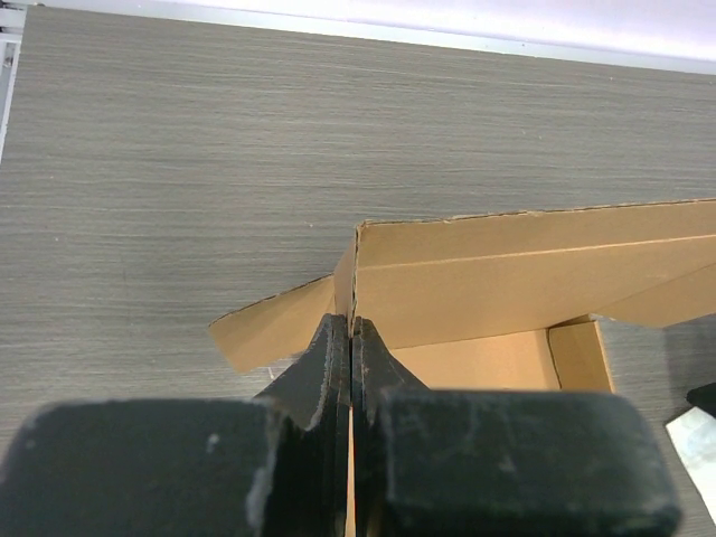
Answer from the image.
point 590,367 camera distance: 398 mm
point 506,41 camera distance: 535 mm
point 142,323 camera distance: 381 mm
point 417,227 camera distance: 151 mm
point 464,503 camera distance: 29 mm
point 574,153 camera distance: 512 mm
